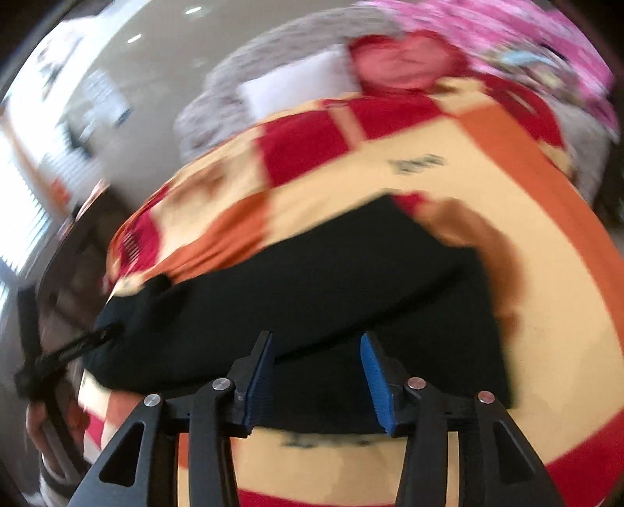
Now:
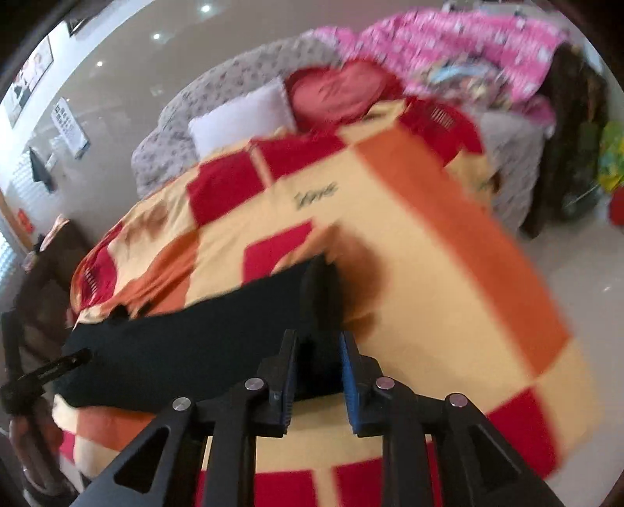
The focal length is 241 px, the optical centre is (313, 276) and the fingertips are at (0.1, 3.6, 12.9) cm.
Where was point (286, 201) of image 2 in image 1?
[381, 166]
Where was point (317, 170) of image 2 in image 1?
[414, 136]
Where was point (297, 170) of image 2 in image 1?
[392, 133]
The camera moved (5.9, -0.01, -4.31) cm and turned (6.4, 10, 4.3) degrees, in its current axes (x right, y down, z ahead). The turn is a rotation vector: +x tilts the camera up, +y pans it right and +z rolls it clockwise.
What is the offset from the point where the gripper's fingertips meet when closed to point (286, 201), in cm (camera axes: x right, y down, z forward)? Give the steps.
Same point in image 1: (381, 166)
Lens distortion: too large to triangulate
Depth ≈ 31.0 cm
Right of the camera ≈ -3.6 cm
Down from the camera ≈ -10.1 cm
Offset = (right, down, depth) - fingertips = (-3.6, -10.1, 31.0) - (0.1, 3.6, 12.9) = (-3.7, -13.7, 18.1) cm
Is that point where the fingertips would close? no
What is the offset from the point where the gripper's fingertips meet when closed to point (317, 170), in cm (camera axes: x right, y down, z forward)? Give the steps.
Same point in image 1: (414, 136)
Lens distortion: too large to triangulate
Depth ≈ 31.3 cm
Right of the camera ≈ 0.6 cm
Down from the camera ≈ -14.8 cm
Offset = (right, down, depth) - fingertips = (0.6, -14.8, 31.3) - (0.1, 3.6, 12.9) = (0.5, -18.4, 18.4) cm
Is that point where the fingertips would close? no
